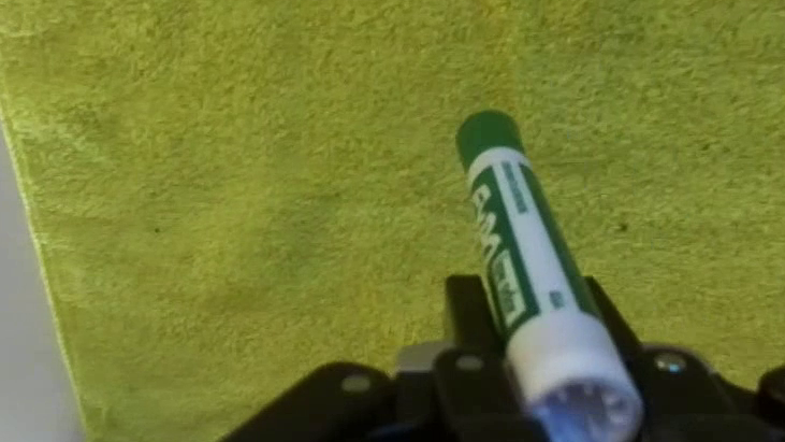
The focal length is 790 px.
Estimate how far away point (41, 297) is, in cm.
33.3
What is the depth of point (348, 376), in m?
0.120
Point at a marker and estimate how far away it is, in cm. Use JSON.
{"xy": [524, 244], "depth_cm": 15.5}
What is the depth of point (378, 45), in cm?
25.5
